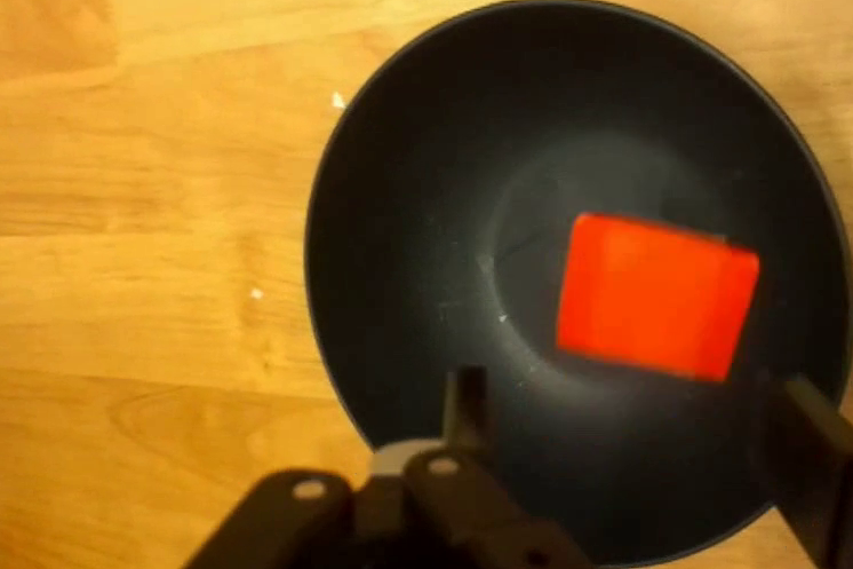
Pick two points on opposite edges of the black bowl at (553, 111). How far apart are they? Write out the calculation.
Real size: about 17.6 cm
Opposite edges: (333, 136), (839, 400)
Size in pixels = sqrt((839 - 333)^2 + (400 - 136)^2) = 571 px
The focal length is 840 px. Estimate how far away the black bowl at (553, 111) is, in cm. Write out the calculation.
Distance = focal length * real size / size in pixels = 840 * 17.6 / 571 = 25.9 cm
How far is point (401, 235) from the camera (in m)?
0.315
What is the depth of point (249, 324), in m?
0.404
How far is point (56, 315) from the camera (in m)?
0.474
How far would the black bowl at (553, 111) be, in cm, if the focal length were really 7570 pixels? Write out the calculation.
Distance = focal length * real size / size in pixels = 7570 * 17.6 / 571 = 233.3 cm
